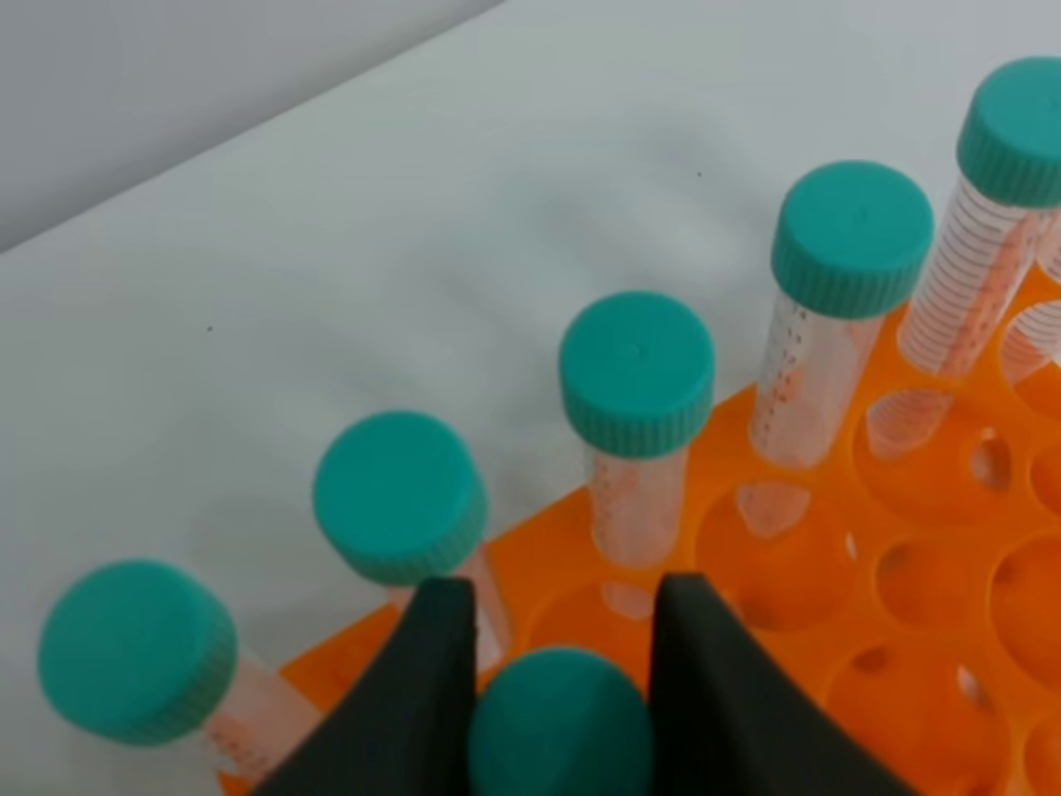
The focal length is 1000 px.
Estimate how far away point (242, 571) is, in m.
0.26
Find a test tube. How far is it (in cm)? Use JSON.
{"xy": [561, 728], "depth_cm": 10.7}
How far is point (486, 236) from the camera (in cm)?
31.2
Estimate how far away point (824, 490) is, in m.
0.20
